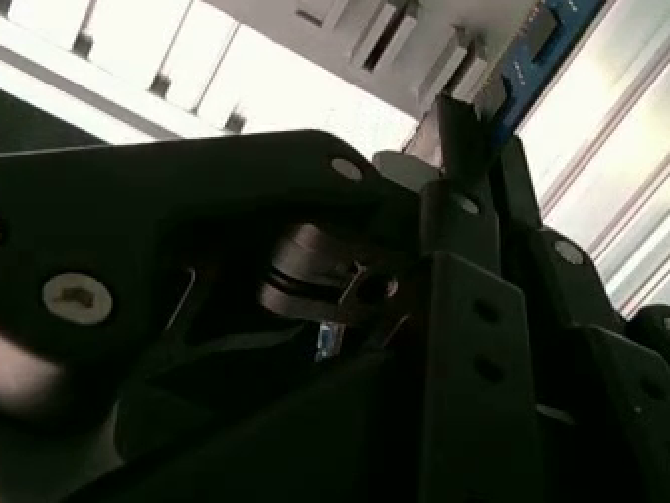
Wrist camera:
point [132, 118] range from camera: 40.0 centimeters
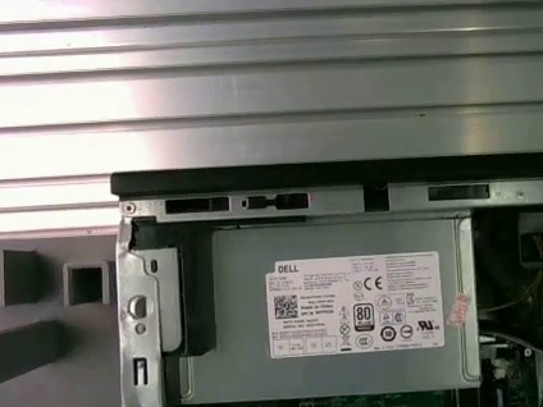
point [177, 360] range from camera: 21.8 centimeters
